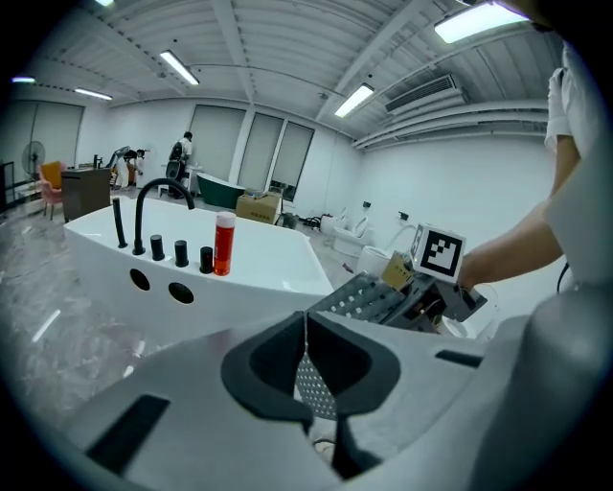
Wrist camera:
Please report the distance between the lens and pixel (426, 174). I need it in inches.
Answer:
Close to 71.9 inches.
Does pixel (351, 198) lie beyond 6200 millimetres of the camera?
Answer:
No
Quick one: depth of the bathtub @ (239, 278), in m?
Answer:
0.475 metres, roughly.
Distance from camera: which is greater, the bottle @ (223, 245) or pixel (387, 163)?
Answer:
The more distant is pixel (387, 163).
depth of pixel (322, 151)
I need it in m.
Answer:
Somewhere near 3.663 metres.
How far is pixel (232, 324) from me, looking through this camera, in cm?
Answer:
I'd say 53.8 centimetres.
